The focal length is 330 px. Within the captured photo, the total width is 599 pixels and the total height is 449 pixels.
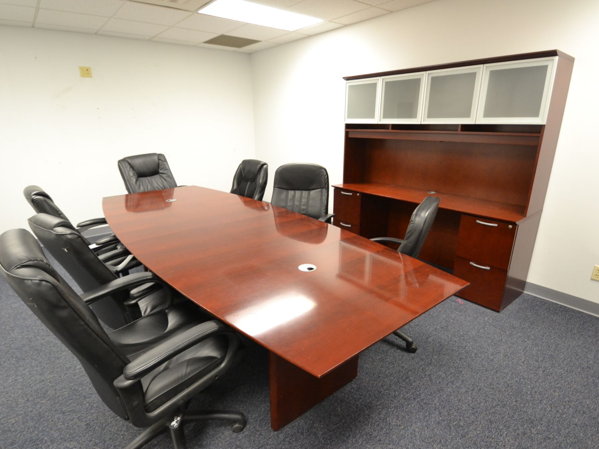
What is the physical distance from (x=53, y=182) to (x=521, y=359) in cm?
524

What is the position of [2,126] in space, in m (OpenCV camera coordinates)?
(-3.38, -1.11, 3.91)

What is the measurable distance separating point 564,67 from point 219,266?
2.70 metres

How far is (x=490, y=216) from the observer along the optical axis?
97.4 inches

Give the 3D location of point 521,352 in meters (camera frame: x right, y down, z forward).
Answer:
(1.50, 0.87, 2.17)

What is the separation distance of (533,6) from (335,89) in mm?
2236

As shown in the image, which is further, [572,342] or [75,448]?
[572,342]

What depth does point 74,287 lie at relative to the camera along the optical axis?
3141 millimetres

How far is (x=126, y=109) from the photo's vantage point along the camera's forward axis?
15.1ft

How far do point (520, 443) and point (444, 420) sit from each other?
34 cm

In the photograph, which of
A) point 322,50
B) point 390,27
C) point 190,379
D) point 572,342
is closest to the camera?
point 190,379

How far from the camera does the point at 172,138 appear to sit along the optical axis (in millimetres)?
5062

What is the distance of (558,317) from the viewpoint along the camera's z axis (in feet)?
8.32

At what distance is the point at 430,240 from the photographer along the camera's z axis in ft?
11.4

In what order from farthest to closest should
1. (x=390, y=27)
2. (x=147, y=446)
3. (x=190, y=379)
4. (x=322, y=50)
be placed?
(x=322, y=50)
(x=390, y=27)
(x=147, y=446)
(x=190, y=379)

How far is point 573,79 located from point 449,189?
1.26 meters

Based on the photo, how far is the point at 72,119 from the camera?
4268mm

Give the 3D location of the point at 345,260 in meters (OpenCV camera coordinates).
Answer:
(0.25, 0.20, 1.78)

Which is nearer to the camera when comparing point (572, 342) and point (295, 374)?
point (295, 374)

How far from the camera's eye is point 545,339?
2295 mm

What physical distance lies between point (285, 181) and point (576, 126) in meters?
2.41

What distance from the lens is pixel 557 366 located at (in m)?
2.03

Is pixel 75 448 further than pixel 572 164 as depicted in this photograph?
No
